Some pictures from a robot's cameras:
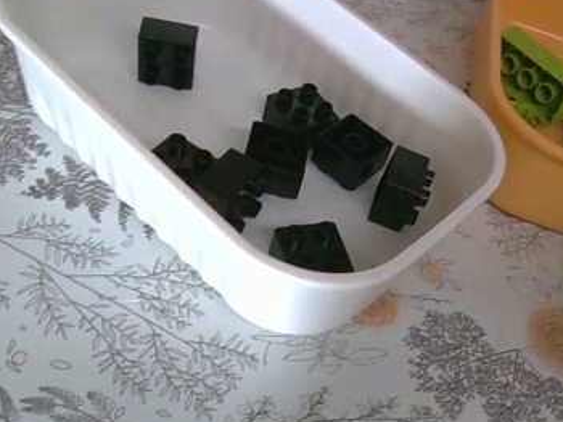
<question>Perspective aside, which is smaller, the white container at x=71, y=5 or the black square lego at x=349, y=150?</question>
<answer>black square lego</answer>
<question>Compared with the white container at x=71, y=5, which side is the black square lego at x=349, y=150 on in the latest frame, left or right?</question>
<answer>right</answer>
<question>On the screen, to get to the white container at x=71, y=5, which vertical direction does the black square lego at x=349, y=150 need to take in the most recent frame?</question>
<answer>up</answer>
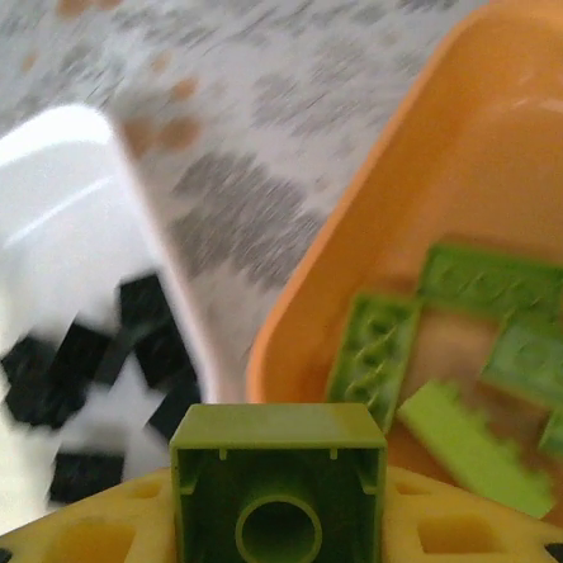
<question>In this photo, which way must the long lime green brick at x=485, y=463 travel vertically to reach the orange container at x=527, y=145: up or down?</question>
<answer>up</answer>
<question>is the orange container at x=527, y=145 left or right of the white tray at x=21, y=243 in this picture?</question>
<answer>right</answer>
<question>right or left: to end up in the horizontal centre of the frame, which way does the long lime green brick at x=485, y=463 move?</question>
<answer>left</answer>
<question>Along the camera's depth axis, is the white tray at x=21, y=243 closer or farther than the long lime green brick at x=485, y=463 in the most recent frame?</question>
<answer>farther</answer>
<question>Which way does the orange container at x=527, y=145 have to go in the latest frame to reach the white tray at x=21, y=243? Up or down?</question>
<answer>down</answer>
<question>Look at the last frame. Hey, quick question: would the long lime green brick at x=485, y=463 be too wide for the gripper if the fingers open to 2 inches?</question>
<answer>Nope</answer>
